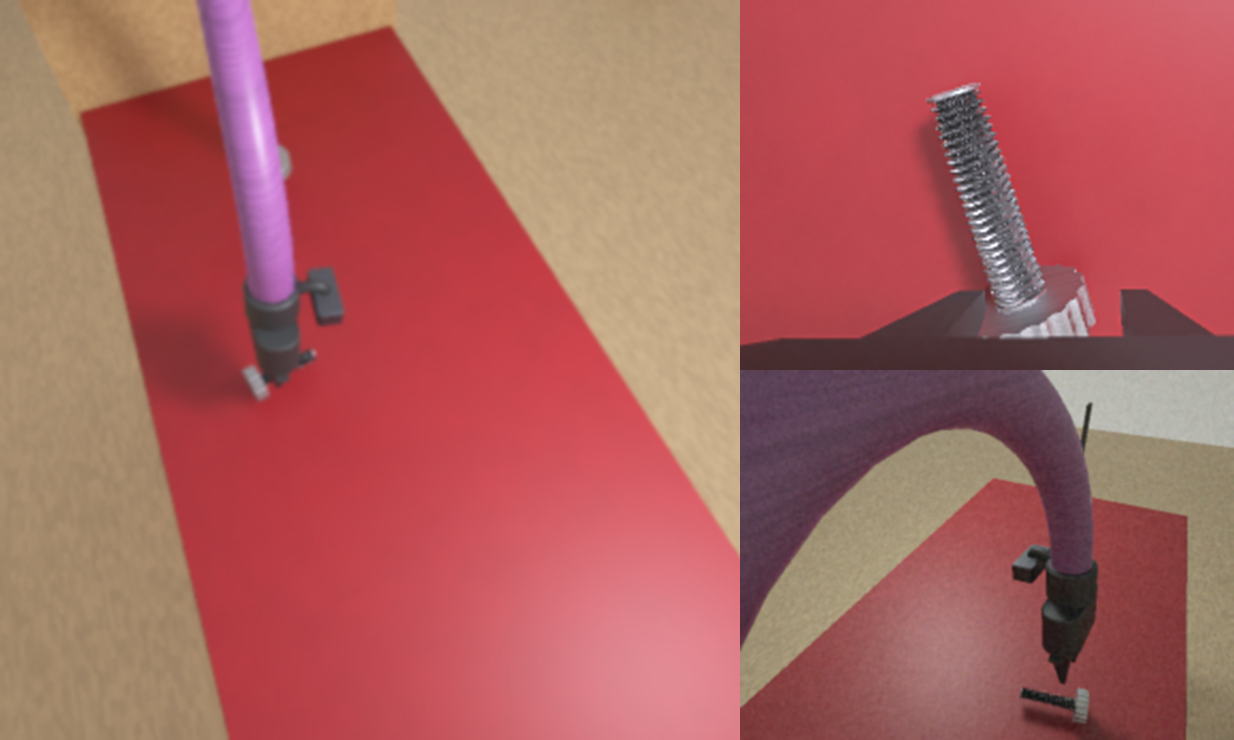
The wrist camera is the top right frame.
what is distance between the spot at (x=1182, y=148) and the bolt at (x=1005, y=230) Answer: 74 mm
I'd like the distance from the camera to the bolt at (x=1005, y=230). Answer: 188 mm
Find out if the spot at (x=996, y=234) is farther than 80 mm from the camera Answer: yes
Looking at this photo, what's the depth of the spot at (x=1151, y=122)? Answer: 195 mm
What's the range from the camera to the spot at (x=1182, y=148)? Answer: 196 mm
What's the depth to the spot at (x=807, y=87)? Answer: 225 mm
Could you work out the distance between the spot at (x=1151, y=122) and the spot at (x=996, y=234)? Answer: 72 mm
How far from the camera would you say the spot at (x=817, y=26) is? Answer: 216 mm
